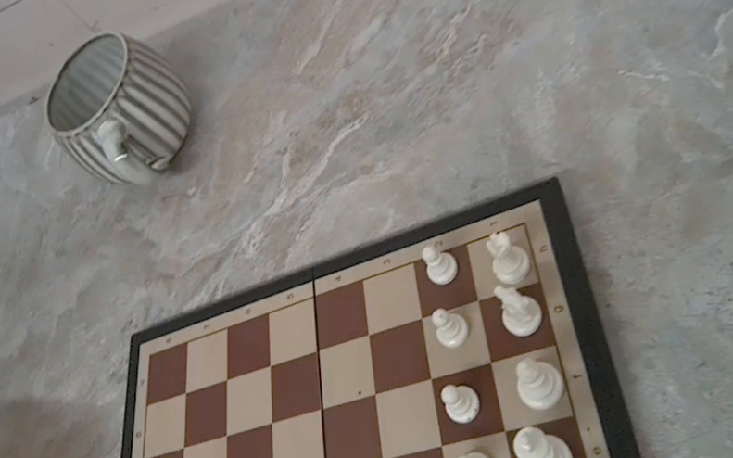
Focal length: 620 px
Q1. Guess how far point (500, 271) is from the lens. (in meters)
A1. 0.309 meters

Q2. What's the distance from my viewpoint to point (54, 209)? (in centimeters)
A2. 55.6 centimeters

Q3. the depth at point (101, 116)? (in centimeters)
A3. 43.8 centimeters

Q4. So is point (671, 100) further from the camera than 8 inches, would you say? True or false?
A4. true

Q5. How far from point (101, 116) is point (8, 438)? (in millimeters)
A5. 234 millimeters

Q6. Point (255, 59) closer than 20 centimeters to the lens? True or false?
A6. false

